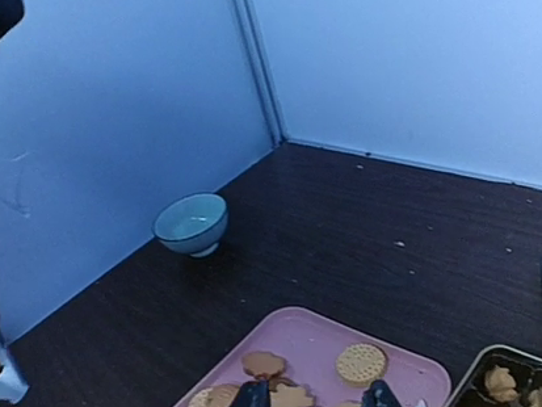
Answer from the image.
If this photo were flipped top to bottom, which half would the tan swirl cookie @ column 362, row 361 appear in, right or left?
Answer:
Right.
Suppose the picture is rotated 360 degrees. Which side of the gripper would the tan swirl cookie then be on, left or right?
Answer:
Right.
